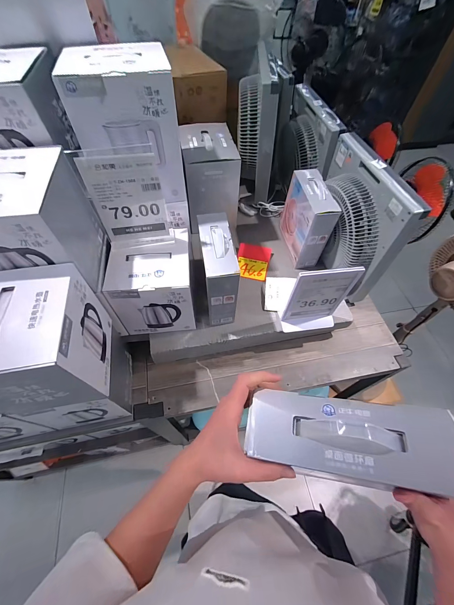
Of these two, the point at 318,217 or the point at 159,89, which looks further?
the point at 318,217

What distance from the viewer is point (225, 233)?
0.624m

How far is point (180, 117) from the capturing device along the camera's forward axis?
81.2 cm

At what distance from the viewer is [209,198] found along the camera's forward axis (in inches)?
30.02

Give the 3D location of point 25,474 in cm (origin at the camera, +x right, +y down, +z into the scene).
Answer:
(-92.3, 78.5, 117.2)

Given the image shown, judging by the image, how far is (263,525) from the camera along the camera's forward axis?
0.360m

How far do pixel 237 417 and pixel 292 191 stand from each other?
0.726m

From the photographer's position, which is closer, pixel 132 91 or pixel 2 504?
pixel 132 91

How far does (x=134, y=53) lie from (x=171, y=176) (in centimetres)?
20.9

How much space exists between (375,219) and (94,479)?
5.346ft

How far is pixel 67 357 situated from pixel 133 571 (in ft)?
0.947

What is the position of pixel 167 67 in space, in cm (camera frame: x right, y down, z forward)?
(-10.2, -40.1, 43.7)

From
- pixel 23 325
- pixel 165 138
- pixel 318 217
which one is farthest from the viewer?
pixel 318 217

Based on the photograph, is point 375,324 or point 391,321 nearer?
point 375,324

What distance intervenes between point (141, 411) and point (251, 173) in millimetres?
861

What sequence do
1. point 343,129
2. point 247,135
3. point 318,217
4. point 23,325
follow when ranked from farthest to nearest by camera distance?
point 247,135 > point 343,129 > point 318,217 > point 23,325

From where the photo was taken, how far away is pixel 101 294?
554 millimetres

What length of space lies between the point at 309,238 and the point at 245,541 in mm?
683

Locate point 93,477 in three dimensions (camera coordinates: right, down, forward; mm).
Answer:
(-663, 868, 1274)

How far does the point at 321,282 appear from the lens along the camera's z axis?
613 millimetres

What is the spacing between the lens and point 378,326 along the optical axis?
860mm

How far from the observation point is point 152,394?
28.38 inches

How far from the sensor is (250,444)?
0.945ft
